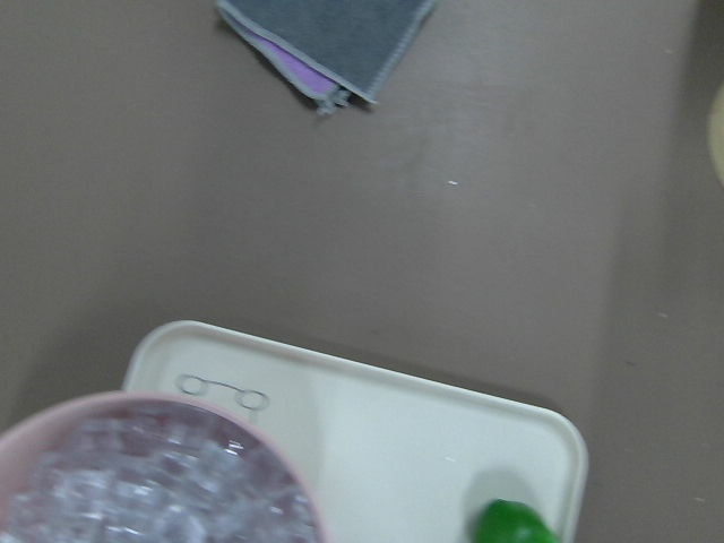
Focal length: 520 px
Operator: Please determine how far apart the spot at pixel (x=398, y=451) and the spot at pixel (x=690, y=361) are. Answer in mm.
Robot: 223mm
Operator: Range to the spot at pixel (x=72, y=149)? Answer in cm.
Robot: 36.7cm
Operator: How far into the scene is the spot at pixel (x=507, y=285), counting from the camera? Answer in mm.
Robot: 377mm
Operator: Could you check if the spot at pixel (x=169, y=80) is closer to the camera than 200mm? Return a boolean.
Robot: False
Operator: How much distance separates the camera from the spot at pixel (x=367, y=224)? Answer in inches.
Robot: 14.8in
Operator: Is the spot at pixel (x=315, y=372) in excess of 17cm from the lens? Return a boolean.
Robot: True
